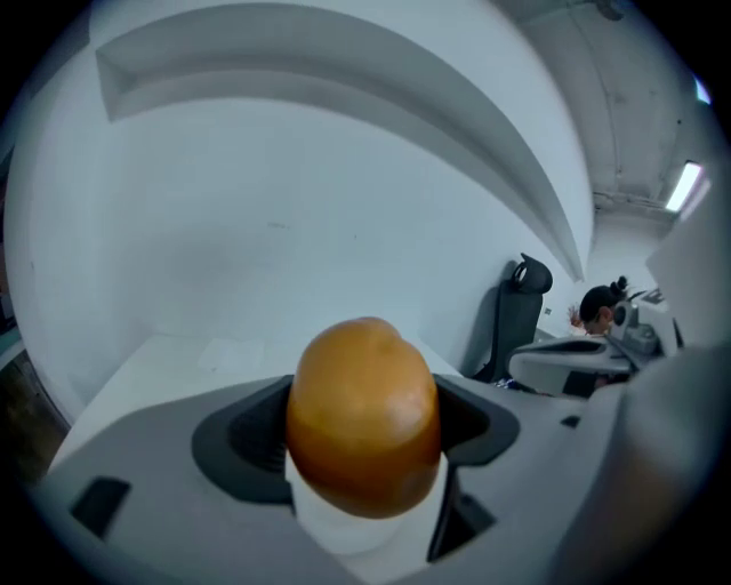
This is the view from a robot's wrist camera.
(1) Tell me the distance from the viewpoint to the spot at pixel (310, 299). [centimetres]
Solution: 40.5 cm
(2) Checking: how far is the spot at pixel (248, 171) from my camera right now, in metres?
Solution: 0.270 m
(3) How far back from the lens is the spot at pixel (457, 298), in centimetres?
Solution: 59.3 cm
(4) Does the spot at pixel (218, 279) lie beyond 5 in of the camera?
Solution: yes
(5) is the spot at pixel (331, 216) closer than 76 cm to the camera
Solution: yes
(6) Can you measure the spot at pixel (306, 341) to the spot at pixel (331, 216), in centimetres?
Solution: 31.7 cm
